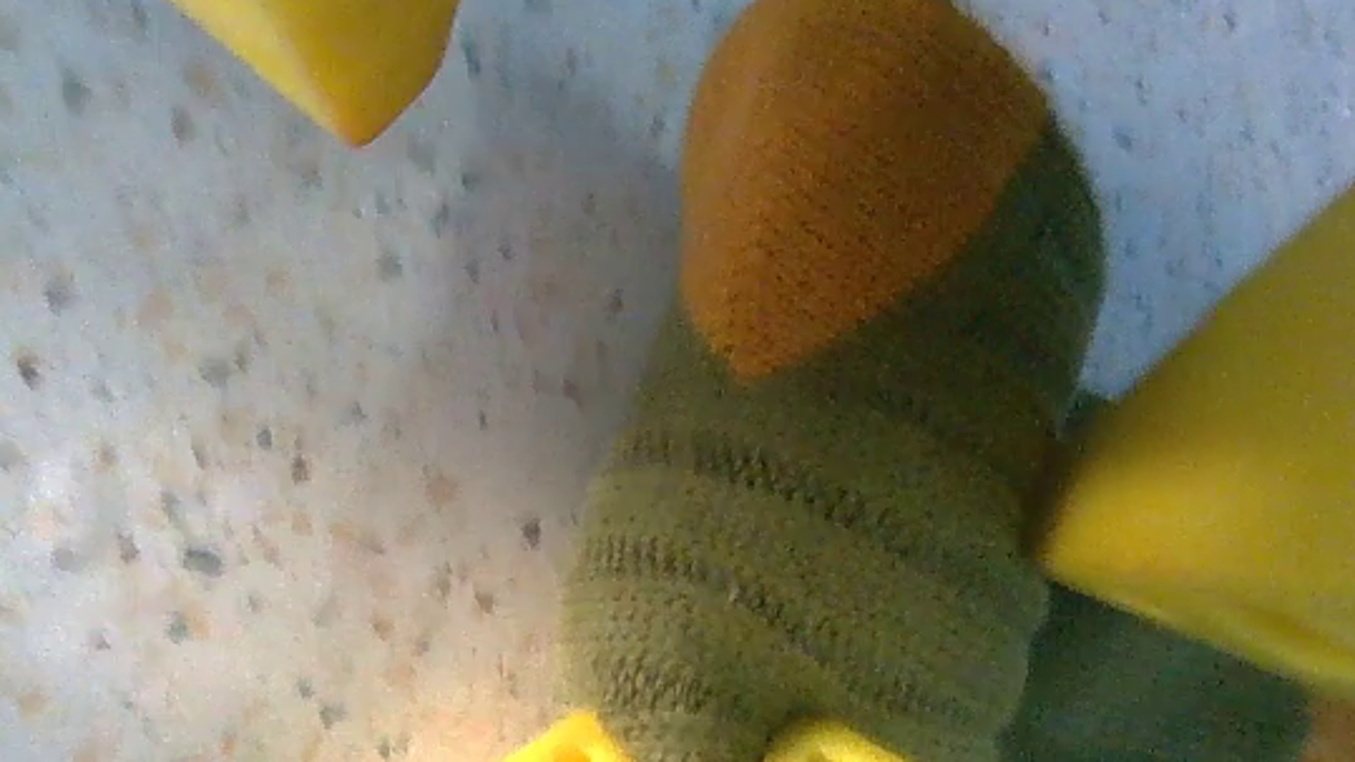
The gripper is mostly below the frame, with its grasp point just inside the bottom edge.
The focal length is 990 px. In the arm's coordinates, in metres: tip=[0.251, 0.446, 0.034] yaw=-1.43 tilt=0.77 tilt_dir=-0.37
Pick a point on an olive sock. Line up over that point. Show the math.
Olive sock: pixel (833, 534)
Where the gripper would land: (617, 722)
Gap right in the picture ≈ 0.010 m
Gap up in the picture ≈ 0.020 m
Picture right, in the arm's axes = (cos(yaw), sin(yaw)) = (cos(-1.43), sin(-1.43)) = (0.140, -0.990)
Picture up, in the arm's axes = (-sin(yaw), cos(yaw)) = (0.990, 0.140)
Move = gap right * picture right + gap up * picture up = 0.010 * (0.140, -0.990) + 0.020 * (0.990, 0.140) = (0.021, -0.007) m
Goal = tip + move = (0.251, 0.446) + (0.021, -0.007) = (0.272, 0.439) m
Length of the move = sqrt(0.021^2 + (-0.007)^2) = 0.022 m
Lined up before the move (within 0.02 m)? 0.022 >= 0.02, so no
